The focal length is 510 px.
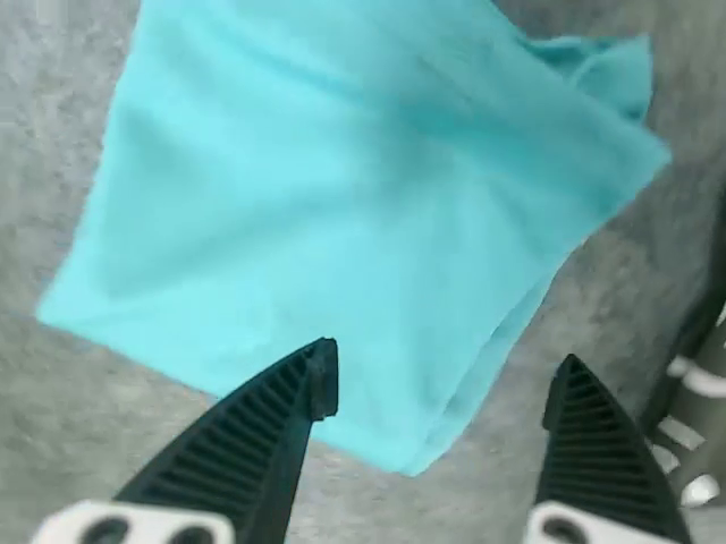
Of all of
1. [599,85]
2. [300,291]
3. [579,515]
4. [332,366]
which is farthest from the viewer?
[300,291]

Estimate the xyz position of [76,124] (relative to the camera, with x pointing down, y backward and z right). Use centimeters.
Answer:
(-5.1, -17.6, -10.2)

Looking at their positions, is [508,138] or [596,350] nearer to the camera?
[508,138]

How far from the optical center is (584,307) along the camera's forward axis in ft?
0.620

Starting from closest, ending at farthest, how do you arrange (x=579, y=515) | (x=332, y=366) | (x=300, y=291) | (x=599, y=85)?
(x=579, y=515)
(x=332, y=366)
(x=599, y=85)
(x=300, y=291)

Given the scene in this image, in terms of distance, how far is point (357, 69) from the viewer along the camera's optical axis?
0.545 ft

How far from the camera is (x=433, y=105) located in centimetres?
16.9

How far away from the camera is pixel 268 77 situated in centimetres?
16.8

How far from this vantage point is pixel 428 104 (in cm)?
16.9

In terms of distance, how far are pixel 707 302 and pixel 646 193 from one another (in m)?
0.048

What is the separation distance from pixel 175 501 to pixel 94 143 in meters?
0.144

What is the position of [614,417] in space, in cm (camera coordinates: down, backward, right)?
(2.7, -9.5, 4.4)

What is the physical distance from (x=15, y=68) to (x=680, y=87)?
218mm

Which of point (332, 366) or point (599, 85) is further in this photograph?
point (599, 85)

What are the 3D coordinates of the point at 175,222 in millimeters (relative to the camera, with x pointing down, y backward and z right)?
(-18, -186, -72)

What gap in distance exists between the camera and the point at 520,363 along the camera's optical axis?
198 millimetres

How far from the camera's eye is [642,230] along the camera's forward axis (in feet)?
0.585

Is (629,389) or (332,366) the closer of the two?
(332,366)

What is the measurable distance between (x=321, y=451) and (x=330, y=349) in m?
0.107

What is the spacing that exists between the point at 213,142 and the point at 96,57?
0.045 meters

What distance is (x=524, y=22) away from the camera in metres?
0.159

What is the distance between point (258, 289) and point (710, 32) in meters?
0.172

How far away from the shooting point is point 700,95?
0.535ft
